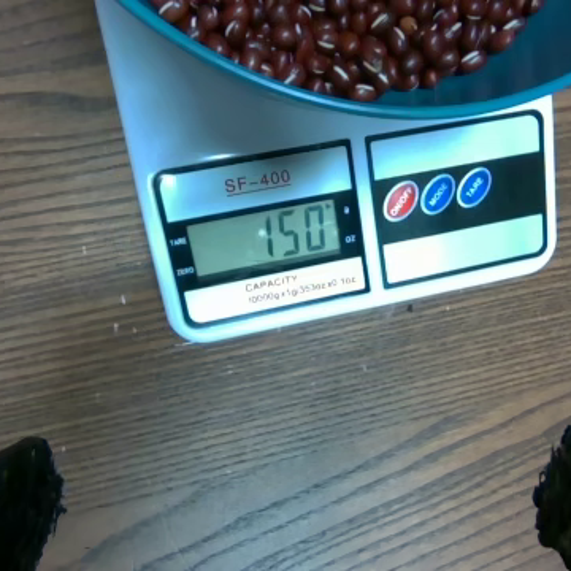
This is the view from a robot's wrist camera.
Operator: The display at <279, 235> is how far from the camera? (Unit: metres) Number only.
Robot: 0.184
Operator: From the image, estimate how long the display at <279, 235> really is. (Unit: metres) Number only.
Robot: 0.052
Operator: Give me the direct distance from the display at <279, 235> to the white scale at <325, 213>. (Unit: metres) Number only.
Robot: 0.018
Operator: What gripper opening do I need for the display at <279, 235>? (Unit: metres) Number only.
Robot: 0.017
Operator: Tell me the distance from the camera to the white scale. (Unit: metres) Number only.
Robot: 0.185
